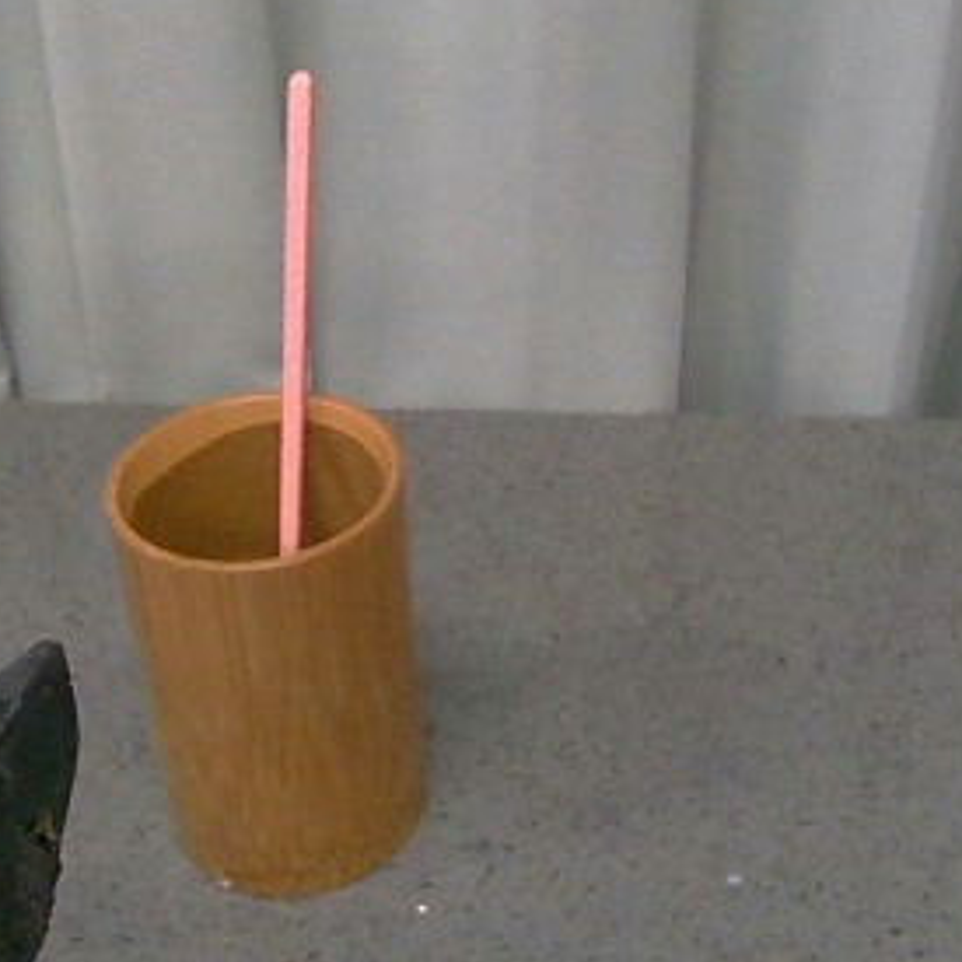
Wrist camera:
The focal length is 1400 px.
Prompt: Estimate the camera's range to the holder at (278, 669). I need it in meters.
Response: About 0.369 m.

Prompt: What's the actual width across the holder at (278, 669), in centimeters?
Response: Looks like 7.3 cm.

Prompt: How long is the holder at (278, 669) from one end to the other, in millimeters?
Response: That's around 150 mm.

